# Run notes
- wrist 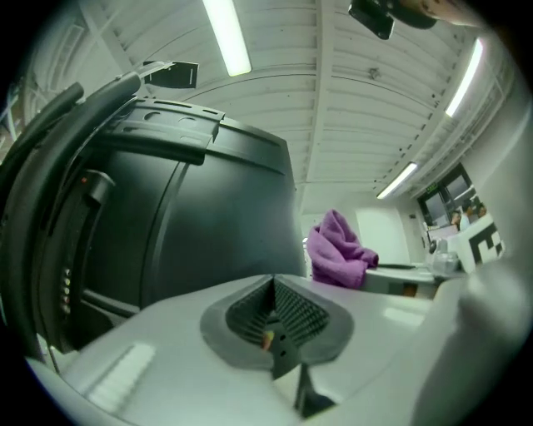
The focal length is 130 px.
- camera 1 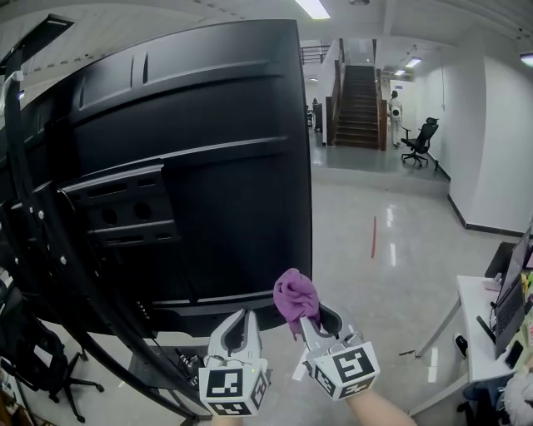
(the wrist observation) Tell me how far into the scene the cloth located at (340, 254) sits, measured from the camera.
134 millimeters
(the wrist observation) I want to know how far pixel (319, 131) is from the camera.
1364 millimeters
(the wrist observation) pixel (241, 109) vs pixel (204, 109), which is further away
pixel (241, 109)
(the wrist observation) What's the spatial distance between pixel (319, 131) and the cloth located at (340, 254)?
1737 millimeters
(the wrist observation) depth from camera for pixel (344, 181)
2596 millimeters
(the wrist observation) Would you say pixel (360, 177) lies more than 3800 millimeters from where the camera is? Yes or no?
no
